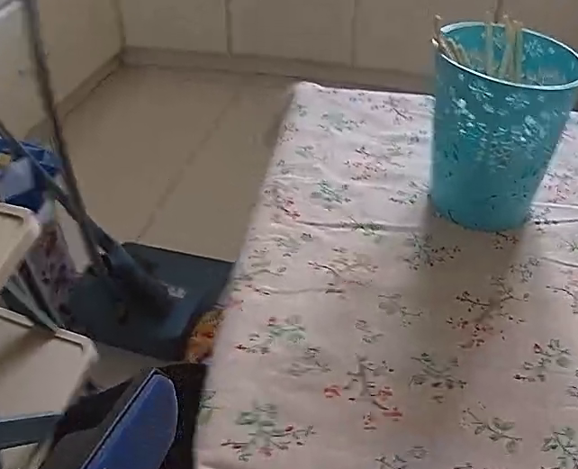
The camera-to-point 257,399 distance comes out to 36.8 cm.
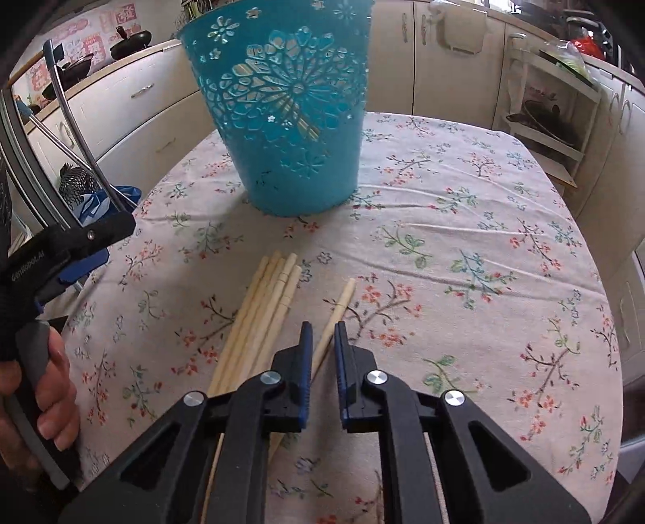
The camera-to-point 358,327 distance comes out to 13.3 cm.
